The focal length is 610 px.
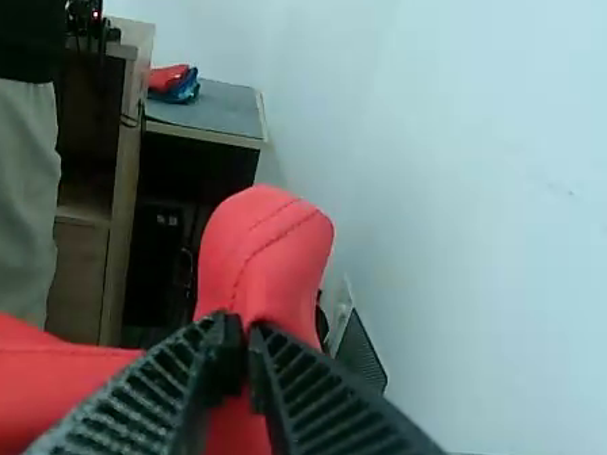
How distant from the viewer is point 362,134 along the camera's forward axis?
1.281m

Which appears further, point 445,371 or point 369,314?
point 369,314

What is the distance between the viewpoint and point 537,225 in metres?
0.730

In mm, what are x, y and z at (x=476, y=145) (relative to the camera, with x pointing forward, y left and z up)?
(866, -240, 114)

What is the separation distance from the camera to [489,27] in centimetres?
84.4

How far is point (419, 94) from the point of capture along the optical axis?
1.041 metres

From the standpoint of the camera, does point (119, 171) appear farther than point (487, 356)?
Yes

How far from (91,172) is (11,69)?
0.517 m

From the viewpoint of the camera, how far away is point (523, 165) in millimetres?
761

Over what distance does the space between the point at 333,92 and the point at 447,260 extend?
0.617m

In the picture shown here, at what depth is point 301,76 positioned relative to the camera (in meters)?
1.548

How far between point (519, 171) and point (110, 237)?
2.334ft

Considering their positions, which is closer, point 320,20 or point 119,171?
point 119,171

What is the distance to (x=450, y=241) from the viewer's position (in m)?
0.923

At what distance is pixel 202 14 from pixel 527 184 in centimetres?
104.7

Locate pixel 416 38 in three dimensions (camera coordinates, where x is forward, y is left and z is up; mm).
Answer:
(1060, -194, 325)

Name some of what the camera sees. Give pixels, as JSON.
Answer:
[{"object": "red shirt", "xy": [262, 251]}]

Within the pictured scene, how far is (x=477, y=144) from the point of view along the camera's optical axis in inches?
33.96
